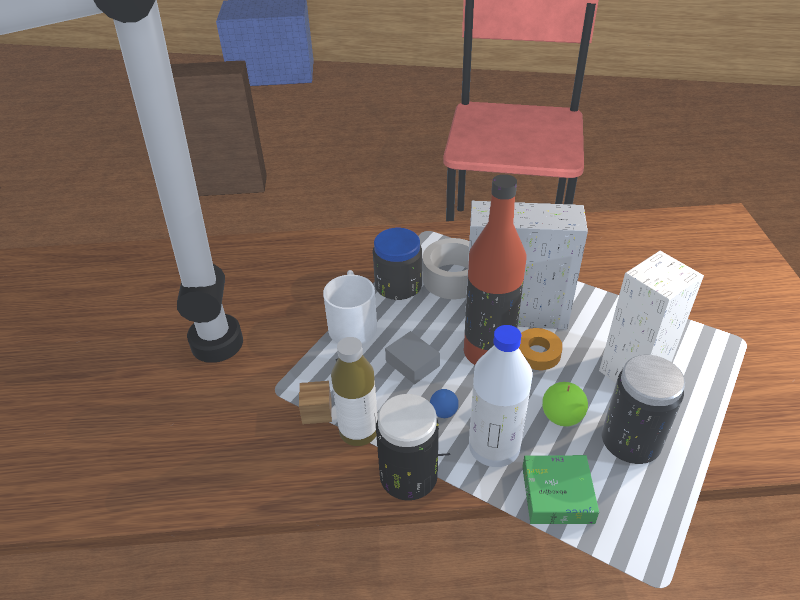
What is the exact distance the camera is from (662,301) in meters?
0.825

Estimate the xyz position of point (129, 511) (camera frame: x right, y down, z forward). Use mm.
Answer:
(-337, 263, 835)

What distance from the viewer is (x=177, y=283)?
3.778ft

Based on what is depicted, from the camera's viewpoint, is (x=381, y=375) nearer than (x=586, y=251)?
Yes

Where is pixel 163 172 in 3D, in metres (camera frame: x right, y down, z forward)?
(-0.284, -0.153, 0.805)

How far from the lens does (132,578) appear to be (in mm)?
1621

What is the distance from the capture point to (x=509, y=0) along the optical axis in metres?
2.132

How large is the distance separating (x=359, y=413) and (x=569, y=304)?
37.2 cm

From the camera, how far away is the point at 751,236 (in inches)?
47.50

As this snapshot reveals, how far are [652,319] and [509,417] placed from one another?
22.9 cm

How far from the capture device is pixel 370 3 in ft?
11.602

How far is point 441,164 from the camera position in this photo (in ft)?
9.716

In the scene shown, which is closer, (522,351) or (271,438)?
(271,438)

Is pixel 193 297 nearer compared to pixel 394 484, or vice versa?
pixel 394 484

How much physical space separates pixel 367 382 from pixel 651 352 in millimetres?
375

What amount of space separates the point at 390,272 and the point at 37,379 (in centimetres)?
55.3

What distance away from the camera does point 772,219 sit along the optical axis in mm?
2607

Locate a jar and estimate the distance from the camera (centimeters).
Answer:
(407, 446), 75.7 centimeters
